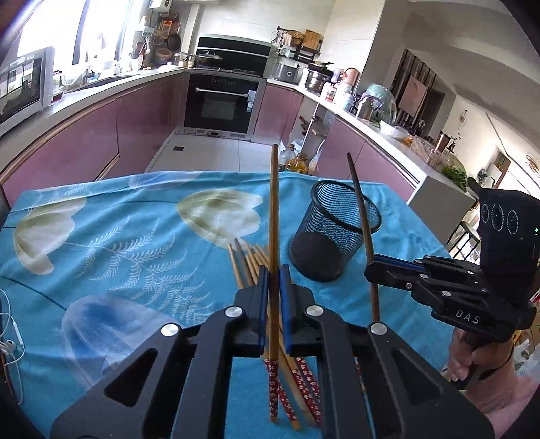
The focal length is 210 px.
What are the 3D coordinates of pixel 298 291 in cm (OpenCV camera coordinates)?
(1.3, 3.7, 9.9)

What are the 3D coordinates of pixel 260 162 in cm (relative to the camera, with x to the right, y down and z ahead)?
(-11.9, -55.7, 203.6)

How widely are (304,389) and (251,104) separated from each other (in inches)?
93.44

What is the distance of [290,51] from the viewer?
2.017 m

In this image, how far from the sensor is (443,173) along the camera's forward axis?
0.782 m

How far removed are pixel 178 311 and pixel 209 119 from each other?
7.691ft

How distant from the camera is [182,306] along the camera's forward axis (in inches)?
7.15

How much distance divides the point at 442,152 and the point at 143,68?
2.555 m

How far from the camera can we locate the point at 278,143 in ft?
7.977

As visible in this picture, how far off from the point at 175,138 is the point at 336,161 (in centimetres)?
176.7

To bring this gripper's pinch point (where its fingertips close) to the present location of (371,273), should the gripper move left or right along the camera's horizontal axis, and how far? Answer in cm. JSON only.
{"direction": "right", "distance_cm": 8.1}

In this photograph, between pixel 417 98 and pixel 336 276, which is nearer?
pixel 336 276

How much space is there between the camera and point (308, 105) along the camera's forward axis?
1731 mm

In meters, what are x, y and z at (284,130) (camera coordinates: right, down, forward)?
(0.147, -1.036, 2.308)

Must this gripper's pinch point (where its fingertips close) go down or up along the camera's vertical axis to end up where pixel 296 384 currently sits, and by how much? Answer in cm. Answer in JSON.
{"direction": "down", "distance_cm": 12.0}

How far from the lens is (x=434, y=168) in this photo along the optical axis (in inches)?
29.16

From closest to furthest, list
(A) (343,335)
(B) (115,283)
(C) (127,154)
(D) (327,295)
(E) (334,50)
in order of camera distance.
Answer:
(A) (343,335)
(B) (115,283)
(D) (327,295)
(C) (127,154)
(E) (334,50)

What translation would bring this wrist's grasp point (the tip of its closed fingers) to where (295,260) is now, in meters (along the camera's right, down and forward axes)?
(0.030, 0.019, 0.128)

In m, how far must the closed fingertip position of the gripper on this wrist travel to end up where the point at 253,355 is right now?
0.066

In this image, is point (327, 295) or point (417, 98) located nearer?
point (327, 295)

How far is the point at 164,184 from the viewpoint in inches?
11.54

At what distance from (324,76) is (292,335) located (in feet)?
7.119

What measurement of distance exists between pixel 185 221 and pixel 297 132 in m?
1.944

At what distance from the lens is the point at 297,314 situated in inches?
3.24

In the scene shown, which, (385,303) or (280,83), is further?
(280,83)

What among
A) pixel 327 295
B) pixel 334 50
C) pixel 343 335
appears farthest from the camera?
pixel 334 50

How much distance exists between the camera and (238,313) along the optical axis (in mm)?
79
